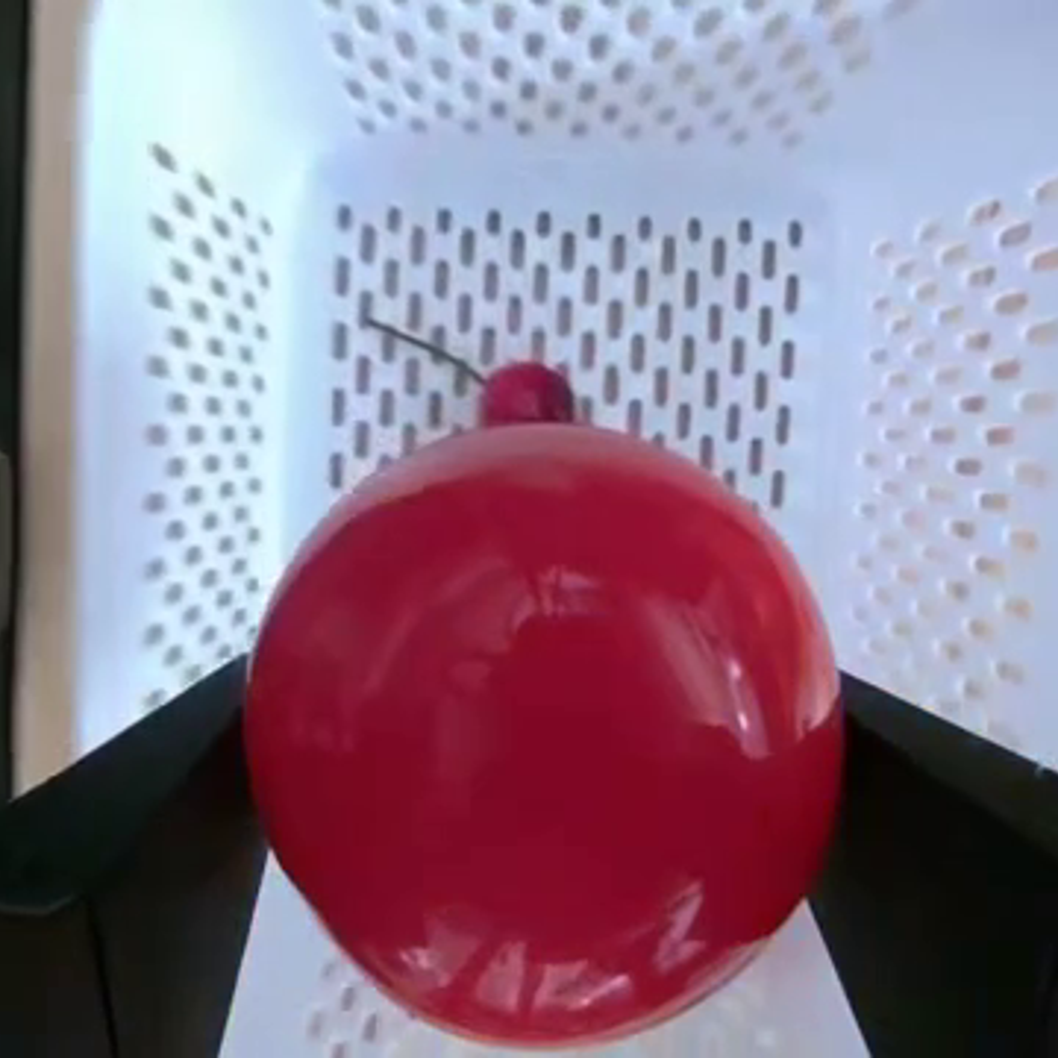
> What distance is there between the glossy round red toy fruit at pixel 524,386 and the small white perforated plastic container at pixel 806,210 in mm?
74
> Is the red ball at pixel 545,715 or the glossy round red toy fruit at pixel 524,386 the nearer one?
red ball
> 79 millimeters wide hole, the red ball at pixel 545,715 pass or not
Yep.
